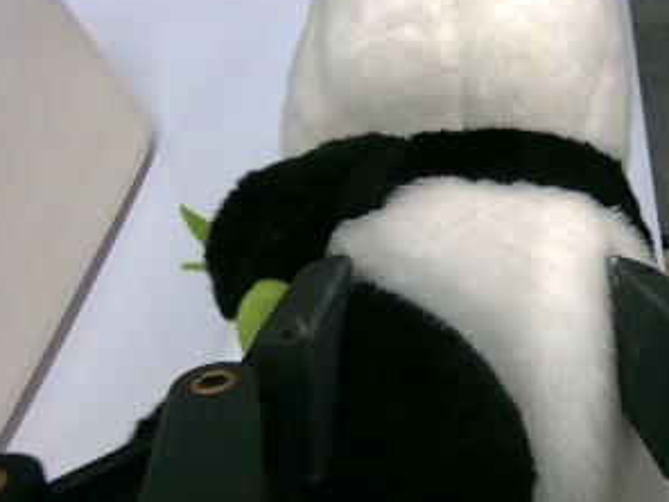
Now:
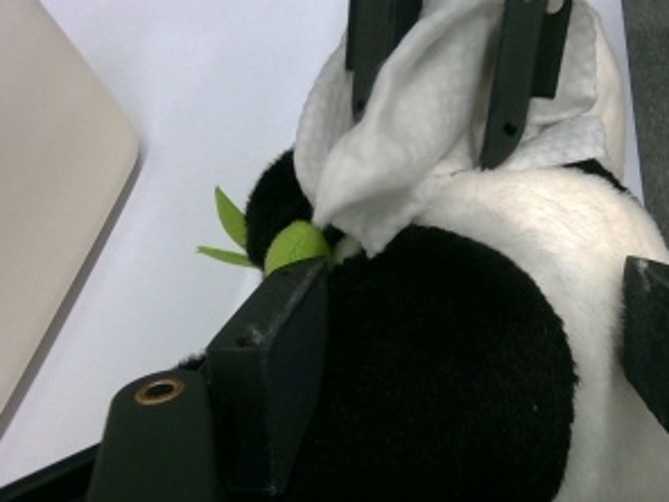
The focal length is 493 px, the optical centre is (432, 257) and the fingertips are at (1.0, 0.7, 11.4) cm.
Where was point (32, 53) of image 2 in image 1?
[51, 42]
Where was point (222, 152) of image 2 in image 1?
[229, 141]
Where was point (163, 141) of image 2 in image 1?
[173, 130]
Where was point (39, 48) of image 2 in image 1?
[57, 38]
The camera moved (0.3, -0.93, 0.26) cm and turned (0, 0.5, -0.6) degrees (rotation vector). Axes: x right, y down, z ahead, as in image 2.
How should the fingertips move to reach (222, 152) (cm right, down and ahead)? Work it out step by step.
Same point in image 1: (229, 141)
Lens distortion: small
Without the rotation = (229, 141) rotated by (0, -0.5, 0.6) degrees = (225, 138)
Parallax in y = 138 - 152 = -14 px
Pixels from centre = 138 - 257 = -119 px
Depth = (focal length * move down - pixels from centre * move ahead) / parallax = (493 * (-0.93) - (-119) * 0.26) / (-14) = (-458.49 - (-30.94)) / (-14) = -427.55 / (-14) = 30.5 cm
Right of the camera ≈ -13.1 cm
Down from the camera ≈ -6.6 cm
From the fingertips = (right, down, depth) - fingertips = (-13.1, -6.6, 30.5) - (1.0, 0.7, 11.4) = (-14.1, -7.3, 19.1) cm
Between the fingers? no
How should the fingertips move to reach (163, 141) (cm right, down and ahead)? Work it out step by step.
Same point in image 1: (173, 130)
Lens distortion: small
Without the rotation = (173, 130) rotated by (0, -0.5, 0.6) degrees = (169, 127)
Parallax in y = 127 - 141 = -14 px
Pixels from centre = 127 - 257 = -130 px
Depth = (focal length * move down - pixels from centre * move ahead) / parallax = (493 * (-0.93) - (-130) * 0.26) / (-14) = (-458.49 - (-33.8)) / (-14) = -424.69 / (-14) = 30.3 cm
Right of the camera ≈ -16.7 cm
Down from the camera ≈ -7.2 cm
From the fingertips = (right, down, depth) - fingertips = (-16.7, -7.2, 30.3) - (1.0, 0.7, 11.4) = (-17.7, -7.9, 18.9) cm
Between the fingers? no
